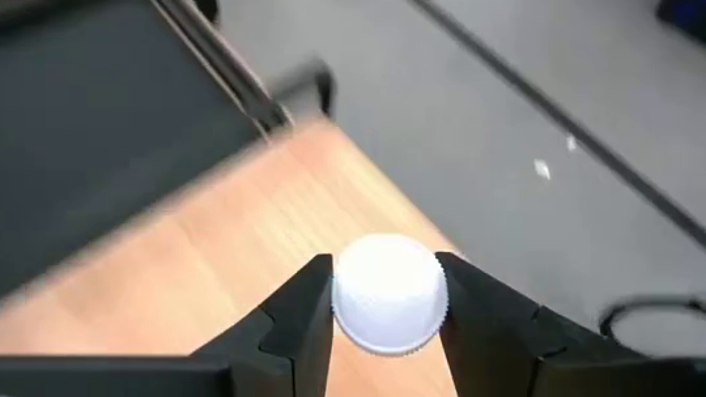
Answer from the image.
The camera is separated from the spot at pixel 483,95 by 1.6 m.
The spot at pixel 532,55 sits 1.7 m from the camera.
From the lens, the spot at pixel 476,128 is about 1.5 m away.
Compared with the spot at pixel 330,111, the spot at pixel 429,85 is farther from the lens by 1.4 m.
The estimated depth of the spot at pixel 455,346 from the camera is 0.1 m.
The spot at pixel 177,48 appears at a camera distance of 0.4 m.
As the crow flies, the spot at pixel 455,346 to the spot at pixel 483,95 is 1.6 m.
